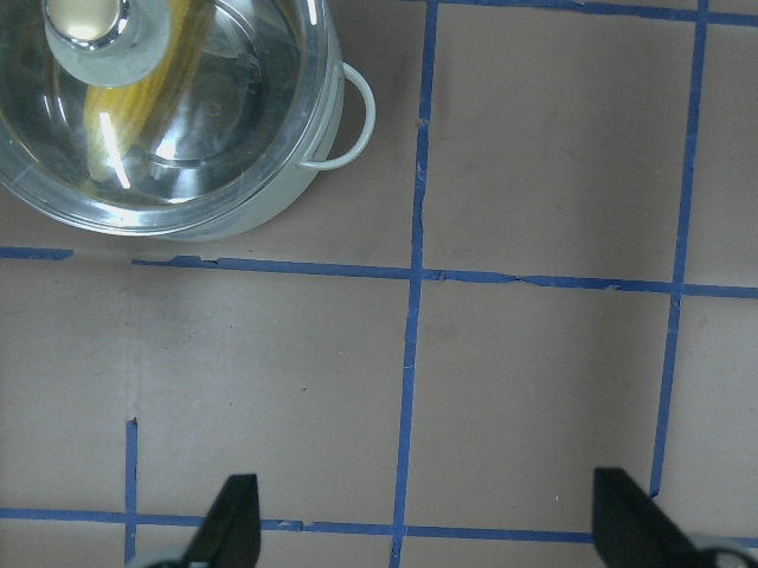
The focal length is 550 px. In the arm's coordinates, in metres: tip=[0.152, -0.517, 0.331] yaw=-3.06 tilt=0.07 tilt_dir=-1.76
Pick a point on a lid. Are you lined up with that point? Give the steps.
Lid: pixel (159, 153)
Going straight down, the gripper lands at: (390, 339)
Error right in the image: about -0.177 m
Error up in the image: about 0.156 m
Image right, in the arm's axes = (cos(yaw), sin(yaw)) = (cos(-3.06), sin(-3.06)) = (-0.997, -0.082)
Image up, in the arm's axes = (-sin(yaw), cos(yaw)) = (0.082, -0.997)
Move = error right * image right + error up * image up = -0.177 * (-0.997, -0.082) + 0.156 * (0.082, -0.997) = (0.189, -0.141) m
New position = tip + move = (0.152, -0.517) + (0.189, -0.141) = (0.341, -0.658) m
Length of the move = sqrt(0.189^2 + (-0.141)^2) = 0.236 m
Lined up (within 0.02 m)? 0.236 >= 0.02, so no
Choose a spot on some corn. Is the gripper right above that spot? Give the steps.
Corn: pixel (140, 107)
Going straight down, the gripper lands at: (390, 339)
Error right in the image: about -0.179 m
Error up in the image: about 0.183 m
Image right, in the arm's axes = (cos(yaw), sin(yaw)) = (cos(-3.06), sin(-3.06)) = (-0.997, -0.082)
Image up, in the arm's axes = (-sin(yaw), cos(yaw)) = (0.082, -0.997)
Move = error right * image right + error up * image up = -0.179 * (-0.997, -0.082) + 0.183 * (0.082, -0.997) = (0.193, -0.168) m
New position = tip + move = (0.152, -0.517) + (0.193, -0.168) = (0.345, -0.685) m
Length of the move = sqrt(0.193^2 + (-0.168)^2) = 0.256 m
Lined up (within 0.02 m)? 0.256 >= 0.02, so no
